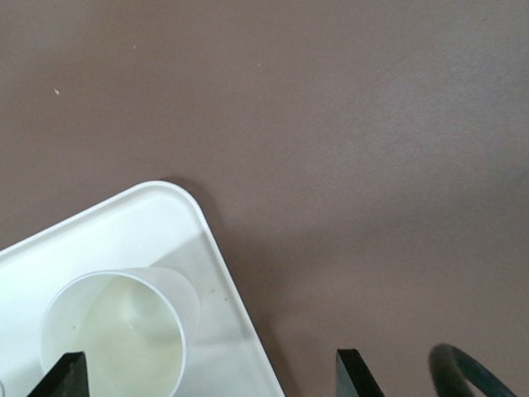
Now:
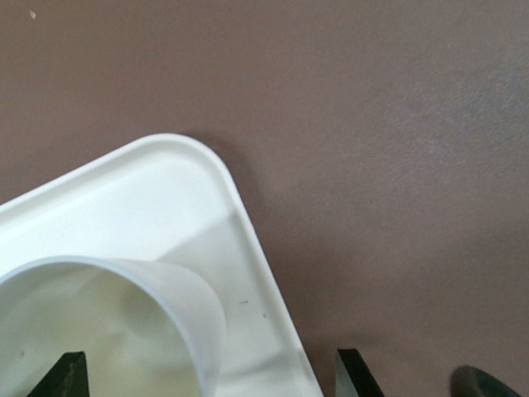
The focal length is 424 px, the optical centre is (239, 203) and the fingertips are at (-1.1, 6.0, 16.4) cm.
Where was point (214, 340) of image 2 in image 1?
[192, 319]
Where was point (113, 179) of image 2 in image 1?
[118, 211]
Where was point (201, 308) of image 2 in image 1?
[183, 296]
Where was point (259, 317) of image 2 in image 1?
[222, 301]
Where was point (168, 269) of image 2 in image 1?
[160, 272]
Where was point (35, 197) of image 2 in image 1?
[64, 226]
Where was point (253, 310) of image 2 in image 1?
[218, 296]
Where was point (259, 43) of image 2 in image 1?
[218, 114]
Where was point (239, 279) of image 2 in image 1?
[208, 276]
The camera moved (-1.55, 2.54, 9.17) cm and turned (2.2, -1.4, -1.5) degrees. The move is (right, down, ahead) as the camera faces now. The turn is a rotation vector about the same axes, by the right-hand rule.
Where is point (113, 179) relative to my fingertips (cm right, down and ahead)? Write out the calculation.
In image 1: (118, 211)
Lens distortion: small
Without the rotation = (118, 211) rotated by (-2.2, 1.4, 1.5) degrees = (129, 224)
Disparity in y = 224 - 179 = 45 px
Pixels from centre = 224 - 203 = 21 px
Depth = (focal length · move down - pixels from centre · move ahead) / disparity = (424 · 2.54 - 21 · 9.17) / 45 = (1076.96 - 192.57) / 45 = 884.39 / 45 = 19.7 cm
Right of the camera = (x - centre x) · depth / focal length = (113 - 239) · 19.7 / 424 = -5.9 cm
Down from the camera = (y - centre y) · depth / focal length = (179 - 203) · 19.7 / 424 = -1.1 cm
Offset = (right, down, depth) - fingertips = (-5.9, -1.1, 19.7) - (-1.1, 6.0, 16.4) = (-4.8, -7.1, 3.3) cm
Would closing now pinch that exact spot? no
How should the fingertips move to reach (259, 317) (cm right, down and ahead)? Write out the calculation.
In image 1: (222, 301)
Lens distortion: small
Without the rotation = (222, 301) rotated by (-2.2, 1.4, 1.5) degrees = (229, 318)
Disparity in x = 229 - 259 = -30 px
Pixels from centre = 229 - 239 = -10 px
Depth = (focal length · move right - pixels from centre · move ahead) / disparity = (424 · (-1.55) - (-10) · 9.17) / (-30) = (-657.2 - (-91.7)) / (-30) = -565.5 / (-30) = 18.9 cm
Right of the camera = (x - centre x) · depth / focal length = (259 - 239) · 18.9 / 424 = 0.9 cm
Down from the camera = (y - centre y) · depth / focal length = (317 - 203) · 18.9 / 424 = 5.1 cm
Offset = (right, down, depth) - fingertips = (0.9, 5.1, 18.9) - (-1.1, 6.0, 16.4) = (2.0, -0.9, 2.5) cm
Would closing now pinch that exact spot? no
